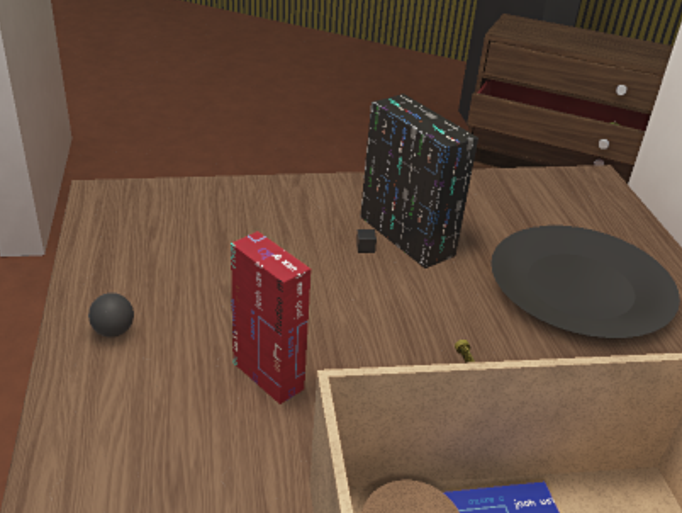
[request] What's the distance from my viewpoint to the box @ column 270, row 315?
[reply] 867 millimetres.
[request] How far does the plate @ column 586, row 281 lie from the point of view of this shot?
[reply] 1166 millimetres.
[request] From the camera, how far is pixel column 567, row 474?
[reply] 875 millimetres.
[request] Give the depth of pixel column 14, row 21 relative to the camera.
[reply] 2069 millimetres.
